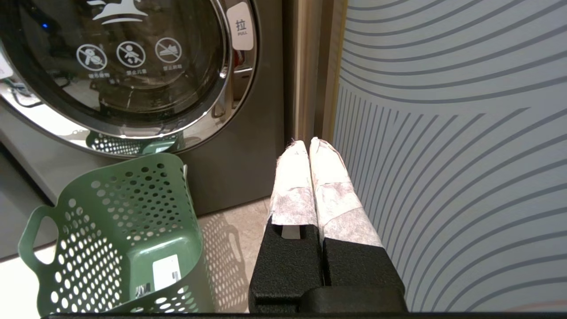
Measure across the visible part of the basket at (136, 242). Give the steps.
Real size ≈ 41.5 cm
Endpoints: (29, 267), (199, 228)
Size in the image = √((199 − 29)² + (267 − 228)²) = 174 px
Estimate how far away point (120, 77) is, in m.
0.616
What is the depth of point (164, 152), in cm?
74.3
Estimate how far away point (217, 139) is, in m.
0.780
